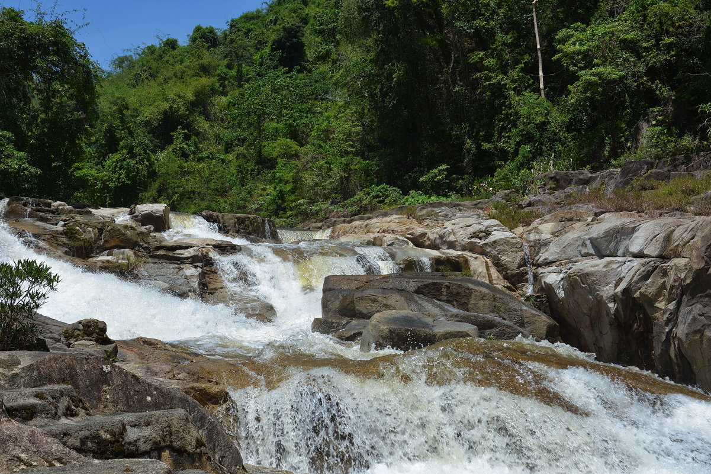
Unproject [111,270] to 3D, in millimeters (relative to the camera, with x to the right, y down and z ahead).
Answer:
(-5401, 747, 10844)

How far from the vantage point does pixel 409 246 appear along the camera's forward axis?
561 inches

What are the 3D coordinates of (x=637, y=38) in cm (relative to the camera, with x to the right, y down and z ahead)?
(997, -700, 1728)

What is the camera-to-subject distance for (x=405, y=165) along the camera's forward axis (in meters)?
23.8

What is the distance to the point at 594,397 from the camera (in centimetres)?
606

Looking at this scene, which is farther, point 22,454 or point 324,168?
point 324,168

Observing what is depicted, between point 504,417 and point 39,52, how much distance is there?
810 inches

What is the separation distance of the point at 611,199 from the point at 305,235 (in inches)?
418

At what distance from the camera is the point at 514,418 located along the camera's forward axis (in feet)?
18.5

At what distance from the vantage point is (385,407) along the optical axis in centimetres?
577

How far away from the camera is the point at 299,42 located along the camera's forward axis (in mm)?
41500

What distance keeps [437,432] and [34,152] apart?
20.3 metres

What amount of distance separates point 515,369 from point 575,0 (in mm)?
20996

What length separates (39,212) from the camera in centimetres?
1270

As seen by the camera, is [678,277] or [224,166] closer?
[678,277]

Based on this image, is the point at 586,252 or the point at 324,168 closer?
the point at 586,252

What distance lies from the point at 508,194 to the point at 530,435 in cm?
1215

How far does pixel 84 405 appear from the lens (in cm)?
332

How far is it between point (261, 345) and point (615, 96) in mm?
16116

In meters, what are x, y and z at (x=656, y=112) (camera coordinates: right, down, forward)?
(10.09, -4.18, 16.39)

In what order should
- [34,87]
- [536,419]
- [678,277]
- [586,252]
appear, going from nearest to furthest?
[536,419]
[678,277]
[586,252]
[34,87]

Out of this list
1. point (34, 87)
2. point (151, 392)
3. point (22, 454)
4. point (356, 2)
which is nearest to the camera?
point (22, 454)

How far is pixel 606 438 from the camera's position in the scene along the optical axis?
17.9ft
